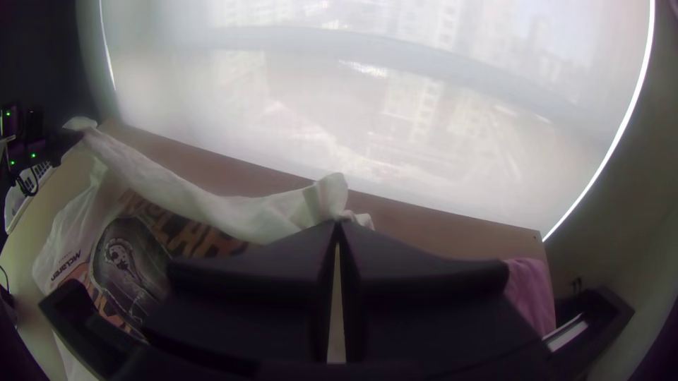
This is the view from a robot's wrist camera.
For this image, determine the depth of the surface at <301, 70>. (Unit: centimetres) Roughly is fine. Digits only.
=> 51
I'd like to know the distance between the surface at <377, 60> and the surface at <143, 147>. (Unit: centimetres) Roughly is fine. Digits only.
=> 56
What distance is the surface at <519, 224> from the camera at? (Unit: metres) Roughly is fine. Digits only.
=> 0.57
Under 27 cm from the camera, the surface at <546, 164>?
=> no
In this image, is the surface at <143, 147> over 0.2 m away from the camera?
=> yes
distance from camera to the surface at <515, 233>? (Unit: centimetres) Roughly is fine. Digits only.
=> 33
